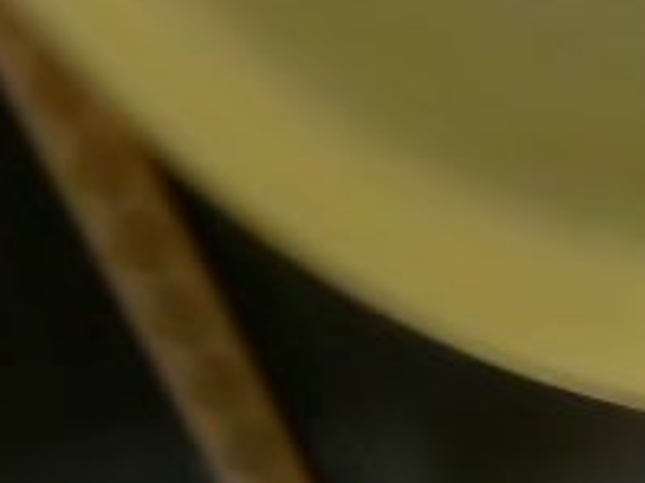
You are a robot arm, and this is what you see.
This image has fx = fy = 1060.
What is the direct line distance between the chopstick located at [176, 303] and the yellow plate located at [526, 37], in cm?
3.9 centimetres
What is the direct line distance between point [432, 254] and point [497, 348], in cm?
1.1 centimetres
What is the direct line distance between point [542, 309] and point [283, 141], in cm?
2.9 centimetres
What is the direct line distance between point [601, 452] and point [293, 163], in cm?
4.6 centimetres
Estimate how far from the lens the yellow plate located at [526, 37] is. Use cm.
9.8 centimetres
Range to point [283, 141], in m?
0.093 metres
